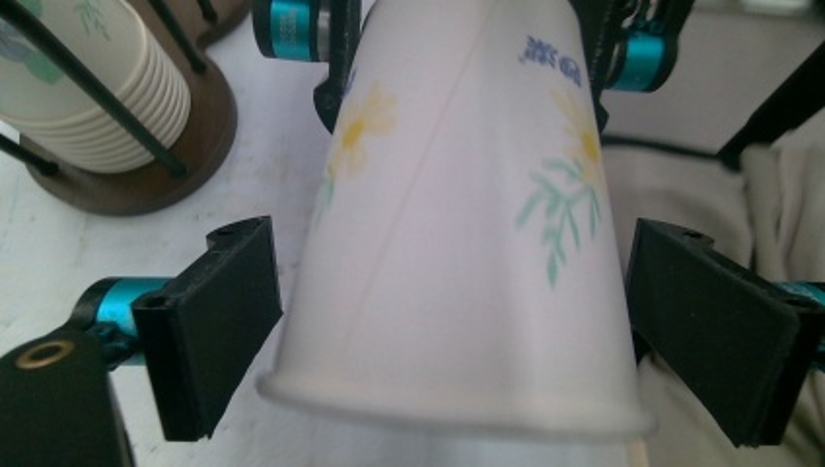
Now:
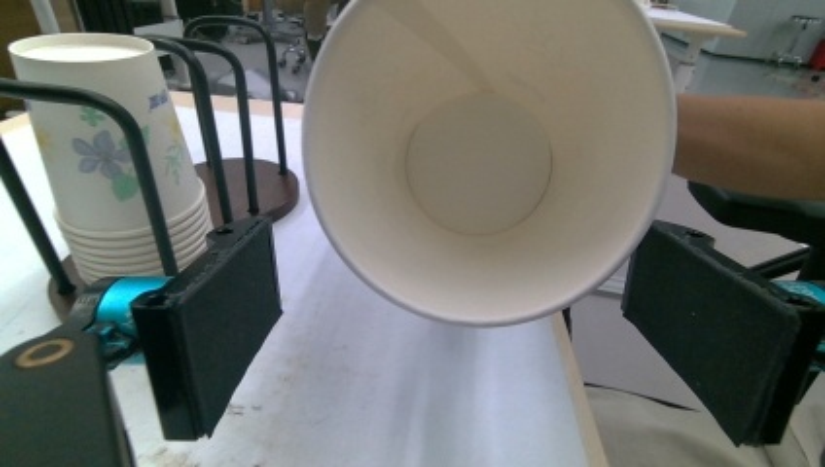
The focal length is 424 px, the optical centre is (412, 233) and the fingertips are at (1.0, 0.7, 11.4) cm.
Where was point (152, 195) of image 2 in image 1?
[82, 74]
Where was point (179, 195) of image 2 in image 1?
[117, 54]
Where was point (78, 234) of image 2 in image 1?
[25, 126]
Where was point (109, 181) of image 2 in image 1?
[22, 65]
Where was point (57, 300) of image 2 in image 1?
[46, 182]
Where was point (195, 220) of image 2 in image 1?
[149, 76]
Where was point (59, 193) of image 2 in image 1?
out of view
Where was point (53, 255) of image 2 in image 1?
[9, 143]
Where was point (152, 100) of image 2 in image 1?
out of view
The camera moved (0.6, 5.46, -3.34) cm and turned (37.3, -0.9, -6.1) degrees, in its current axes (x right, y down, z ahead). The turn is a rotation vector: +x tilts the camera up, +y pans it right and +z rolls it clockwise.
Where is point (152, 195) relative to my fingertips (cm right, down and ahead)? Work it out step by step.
Match in image 1: (82, 74)
Lens distortion: small
Without the rotation = (82, 74) rotated by (-37.3, 0.9, 6.1) degrees = (110, 328)
Parallax in y = 328 - 195 = 133 px
Pixels from centre = 328 - 233 = 95 px
Depth = (focal length * move down - pixels from centre * move ahead) / parallax = (424 * 5.46 - 95 * (-3.34)) / 133 = (2315.04 - (-317.3)) / 133 = 2632.34 / 133 = 19.8 cm
Right of the camera ≈ -12.3 cm
Down from the camera ≈ -1.8 cm
Offset = (right, down, depth) - fingertips = (-12.3, -1.8, 19.8) - (1.0, 0.7, 11.4) = (-13.3, -2.5, 8.4) cm
Would closing now pinch that exact spot? no
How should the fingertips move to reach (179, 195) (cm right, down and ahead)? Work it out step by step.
Match in image 1: (117, 54)
Lens distortion: small
Without the rotation = (117, 54) rotated by (-37.3, 0.9, 6.1) degrees = (151, 314)
Parallax in y = 314 - 195 = 119 px
Pixels from centre = 314 - 233 = 81 px
Depth = (focal length * move down - pixels from centre * move ahead) / parallax = (424 * 5.46 - 81 * (-3.34)) / 119 = (2315.04 - (-270.54)) / 119 = 2585.58 / 119 = 21.7 cm
Right of the camera = (x - centre x) * depth / focal length = (179 - 412) * 21.7 / 424 = -11.9 cm
Down from the camera = (y - centre y) * depth / focal length = (195 - 233) * 21.7 / 424 = -1.9 cm
Offset = (right, down, depth) - fingertips = (-11.9, -1.9, 21.7) - (1.0, 0.7, 11.4) = (-12.9, -2.6, 10.3) cm
Would closing now pinch that exact spot? no
